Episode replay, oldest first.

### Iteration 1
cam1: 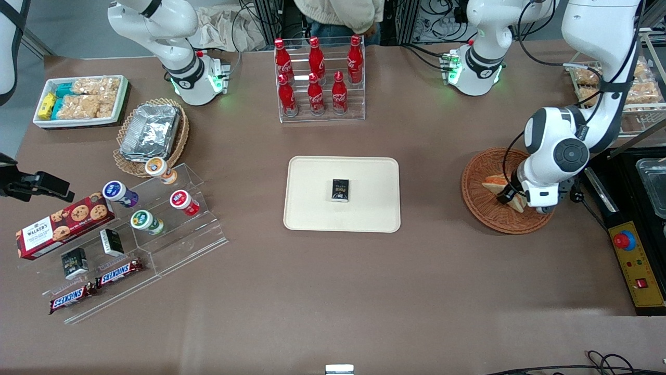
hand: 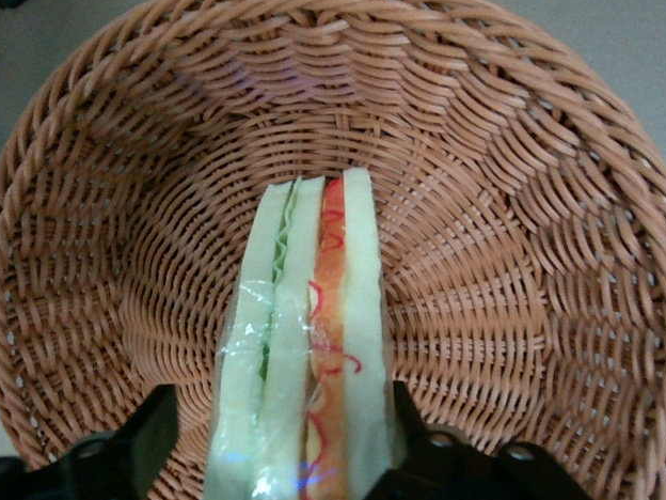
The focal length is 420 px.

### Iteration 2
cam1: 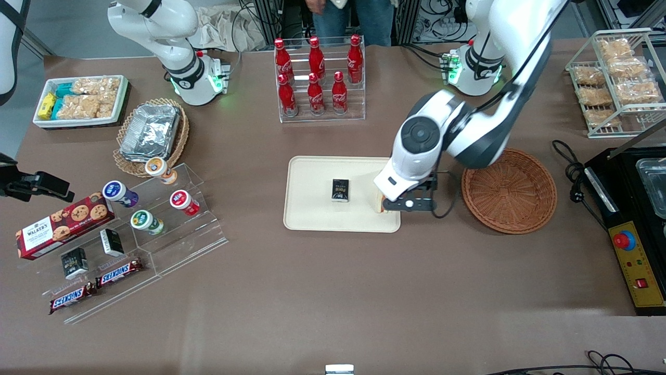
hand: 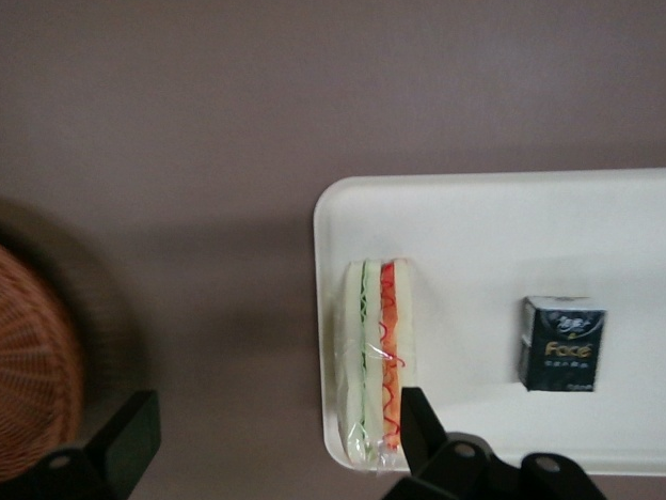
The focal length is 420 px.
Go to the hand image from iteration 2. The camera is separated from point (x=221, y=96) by 32.1 centimetres.
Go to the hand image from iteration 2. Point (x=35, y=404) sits 37.6 centimetres from the camera.
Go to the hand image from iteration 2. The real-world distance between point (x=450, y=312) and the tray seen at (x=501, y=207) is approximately 9.4 centimetres.
